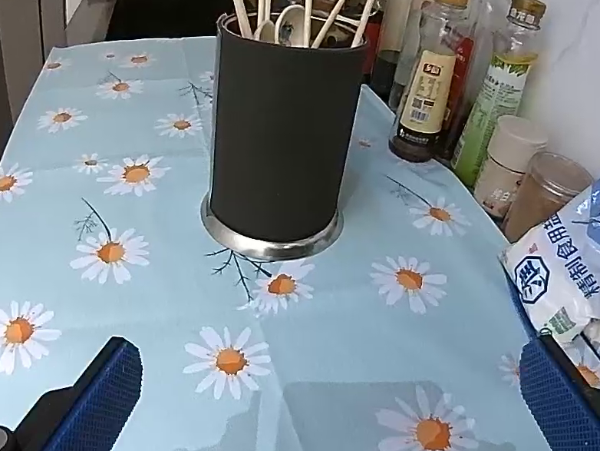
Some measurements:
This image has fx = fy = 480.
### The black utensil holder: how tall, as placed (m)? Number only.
0.157

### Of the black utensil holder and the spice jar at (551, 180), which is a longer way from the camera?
spice jar

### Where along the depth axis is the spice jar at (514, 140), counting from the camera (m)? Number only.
0.403

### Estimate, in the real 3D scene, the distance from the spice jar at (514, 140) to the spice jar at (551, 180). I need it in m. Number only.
0.053

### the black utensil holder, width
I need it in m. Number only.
0.098

